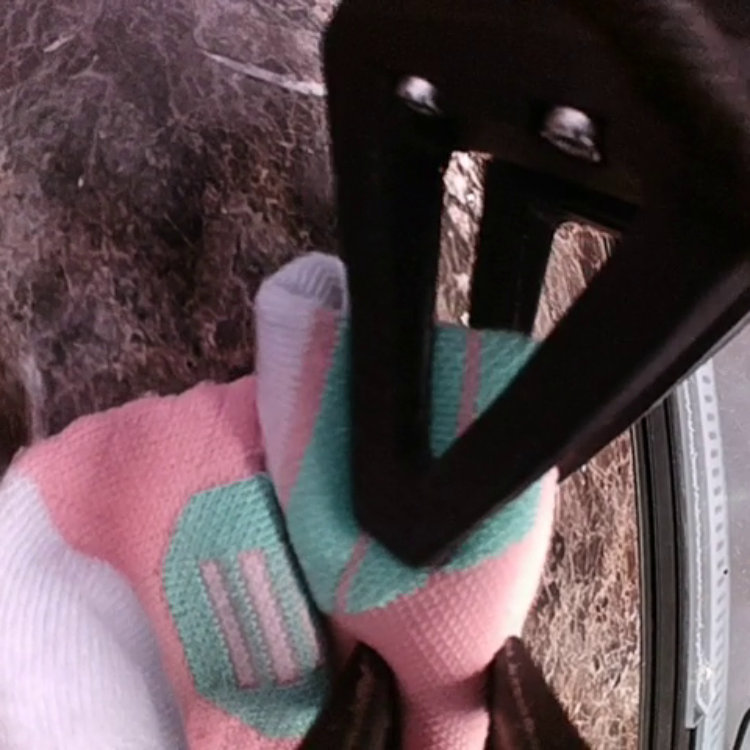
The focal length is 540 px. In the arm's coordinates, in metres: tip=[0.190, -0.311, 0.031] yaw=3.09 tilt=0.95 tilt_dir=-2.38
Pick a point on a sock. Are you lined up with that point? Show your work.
Sock: at (438, 624)
Spot straight below the gripper: (367, 638)
Offset right in the picture ≈ -0.014 m (measured in the arm's xy plane; from this camera angle, the point appears right of the landing spot)
Offset up in the picture ≈ 0.012 m
Picture right, in the arm's axes = (cos(yaw), sin(yaw)) = (cos(3.09), sin(3.09)) = (-0.999, 0.052)
Picture up, in the arm's axes = (-sin(yaw), cos(yaw)) = (-0.052, -0.999)
Move = offset right × picture right + offset up × picture up = -0.014 × (-0.999, 0.052) + 0.012 × (-0.052, -0.999) = (0.013, -0.013) m
Target = tip + move = (0.190, -0.311) + (0.013, -0.013) = (0.203, -0.324) m
Length of the move = √(0.013² + (-0.013)²) = 0.018 m
Lined up (within 0.02 m)? 0.018 < 0.02, so yes
